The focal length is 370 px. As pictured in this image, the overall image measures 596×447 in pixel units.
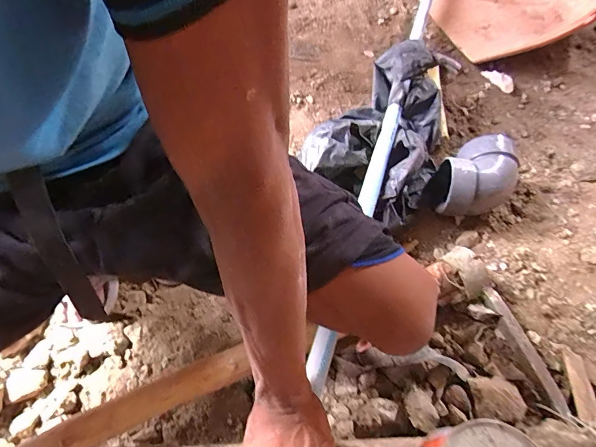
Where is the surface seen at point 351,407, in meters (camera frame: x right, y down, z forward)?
(0.070, 0.240, 0.486)

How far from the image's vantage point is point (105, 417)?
0.39 metres

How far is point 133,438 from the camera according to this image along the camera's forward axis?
1.482 ft

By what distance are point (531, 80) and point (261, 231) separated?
0.91 m

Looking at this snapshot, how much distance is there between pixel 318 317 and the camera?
0.39 metres

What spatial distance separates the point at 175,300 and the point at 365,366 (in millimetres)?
288

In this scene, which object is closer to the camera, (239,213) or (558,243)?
(239,213)

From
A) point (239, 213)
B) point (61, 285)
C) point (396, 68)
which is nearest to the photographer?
point (239, 213)

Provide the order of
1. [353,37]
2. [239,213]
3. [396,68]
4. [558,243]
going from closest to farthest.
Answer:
1. [239,213]
2. [558,243]
3. [396,68]
4. [353,37]

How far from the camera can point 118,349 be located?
0.51m

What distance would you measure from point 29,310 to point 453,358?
505 millimetres

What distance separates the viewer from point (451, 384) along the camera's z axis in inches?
19.51

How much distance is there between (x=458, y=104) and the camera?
2.715 feet

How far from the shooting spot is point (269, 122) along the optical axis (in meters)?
0.20

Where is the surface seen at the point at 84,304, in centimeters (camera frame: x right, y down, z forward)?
(-20.1, 7.6, 35.1)

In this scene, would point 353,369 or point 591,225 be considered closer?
point 353,369

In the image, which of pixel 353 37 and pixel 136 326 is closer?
pixel 136 326

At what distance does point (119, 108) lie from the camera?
0.33m

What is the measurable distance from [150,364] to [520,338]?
19.82 inches

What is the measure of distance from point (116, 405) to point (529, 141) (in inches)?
32.98

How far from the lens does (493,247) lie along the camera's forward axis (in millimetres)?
619

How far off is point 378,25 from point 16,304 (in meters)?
0.97

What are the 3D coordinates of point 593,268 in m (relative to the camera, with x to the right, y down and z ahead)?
(0.470, 0.072, 0.593)
